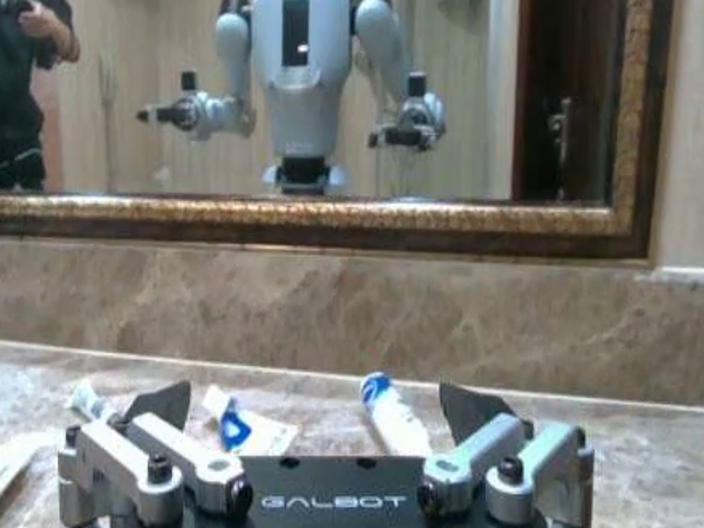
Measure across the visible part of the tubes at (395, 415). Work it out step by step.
Actual size ≈ 4.4 cm
Endpoints: (373, 431), (409, 407)
Size in pixels = √((409 - 373)² + (431 - 407)²) = 43 px
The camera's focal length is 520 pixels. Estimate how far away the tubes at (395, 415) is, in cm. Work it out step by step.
Depth = focal length · actual size / size in pixels = 520 · 4.4 / 43 = 53.2 cm
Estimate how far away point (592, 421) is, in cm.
57.0
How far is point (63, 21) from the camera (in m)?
1.783
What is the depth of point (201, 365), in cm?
72.8
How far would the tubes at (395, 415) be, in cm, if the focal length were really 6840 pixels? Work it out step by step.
Depth = focal length · actual size / size in pixels = 6840 · 4.4 / 43 = 699.9 cm
